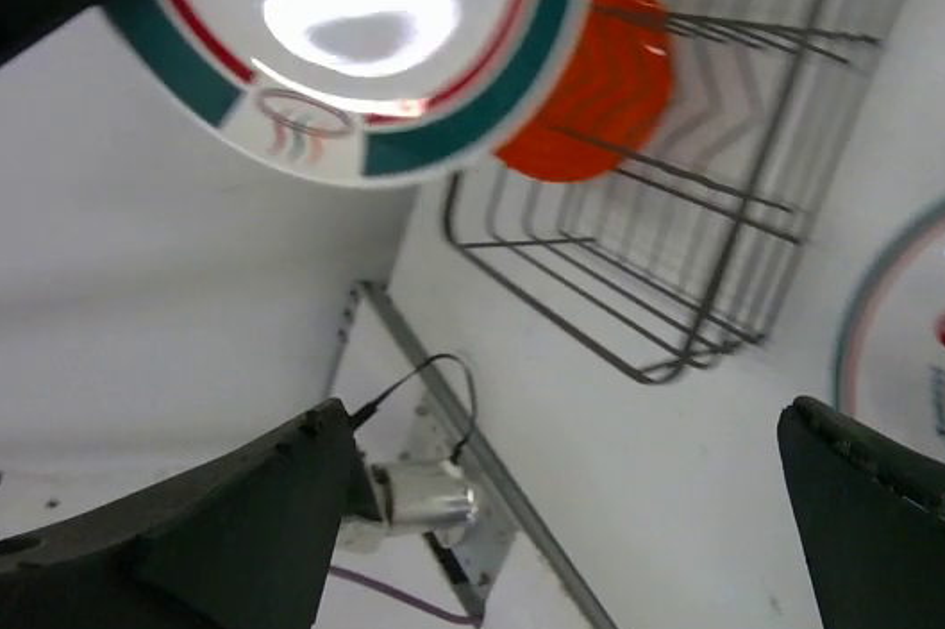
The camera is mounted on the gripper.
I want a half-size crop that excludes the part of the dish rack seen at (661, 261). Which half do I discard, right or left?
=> Right
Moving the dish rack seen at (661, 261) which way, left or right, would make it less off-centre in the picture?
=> Left
